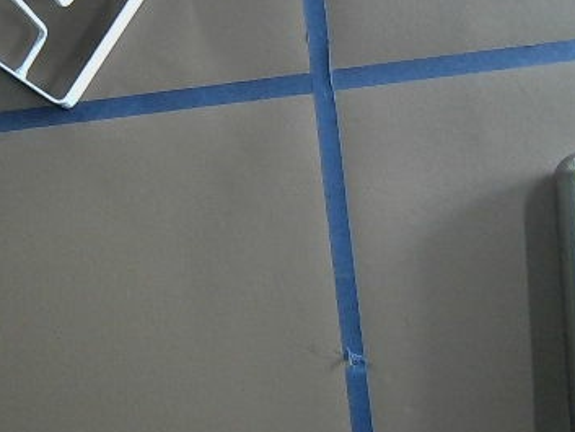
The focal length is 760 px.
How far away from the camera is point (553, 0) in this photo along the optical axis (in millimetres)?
369

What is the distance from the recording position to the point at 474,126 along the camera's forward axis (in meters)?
0.366

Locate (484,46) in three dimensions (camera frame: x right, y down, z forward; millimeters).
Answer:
(92, -79, 368)

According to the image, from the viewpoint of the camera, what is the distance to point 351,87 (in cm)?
36.6

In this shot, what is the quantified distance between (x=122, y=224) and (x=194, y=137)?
0.054 metres

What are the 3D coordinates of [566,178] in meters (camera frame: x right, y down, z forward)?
(0.125, -0.017, 0.353)

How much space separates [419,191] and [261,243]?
0.257 ft

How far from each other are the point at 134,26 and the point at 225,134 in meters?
0.068

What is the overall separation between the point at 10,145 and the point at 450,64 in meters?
0.213

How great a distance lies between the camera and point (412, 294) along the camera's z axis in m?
0.362

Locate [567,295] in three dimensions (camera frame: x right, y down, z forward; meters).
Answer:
(0.127, 0.037, 0.354)

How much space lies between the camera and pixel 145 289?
1.175ft

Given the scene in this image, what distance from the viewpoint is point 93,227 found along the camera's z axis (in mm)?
358

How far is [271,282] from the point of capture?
360 millimetres

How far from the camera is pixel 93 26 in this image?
0.360 metres

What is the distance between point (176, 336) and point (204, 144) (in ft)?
0.305

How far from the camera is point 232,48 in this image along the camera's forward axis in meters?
0.364

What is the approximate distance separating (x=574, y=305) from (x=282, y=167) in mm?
147
